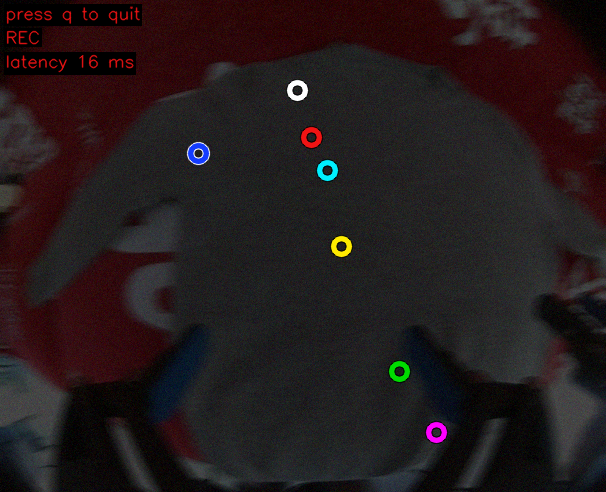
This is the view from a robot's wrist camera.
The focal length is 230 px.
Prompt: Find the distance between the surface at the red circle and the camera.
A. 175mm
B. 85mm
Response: A. 175mm

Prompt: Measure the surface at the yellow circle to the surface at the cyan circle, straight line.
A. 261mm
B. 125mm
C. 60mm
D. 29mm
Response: C. 60mm

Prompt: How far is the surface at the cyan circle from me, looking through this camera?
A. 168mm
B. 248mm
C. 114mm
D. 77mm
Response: A. 168mm

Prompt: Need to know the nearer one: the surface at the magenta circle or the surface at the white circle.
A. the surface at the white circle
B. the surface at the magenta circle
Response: B. the surface at the magenta circle

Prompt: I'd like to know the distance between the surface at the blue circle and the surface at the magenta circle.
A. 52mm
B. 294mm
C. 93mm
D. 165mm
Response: B. 294mm

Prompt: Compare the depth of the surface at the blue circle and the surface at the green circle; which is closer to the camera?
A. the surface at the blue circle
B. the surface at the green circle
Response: B. the surface at the green circle

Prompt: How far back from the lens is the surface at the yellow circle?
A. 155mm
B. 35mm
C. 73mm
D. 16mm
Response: A. 155mm

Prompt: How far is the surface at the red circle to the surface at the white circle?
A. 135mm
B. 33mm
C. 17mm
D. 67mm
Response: D. 67mm

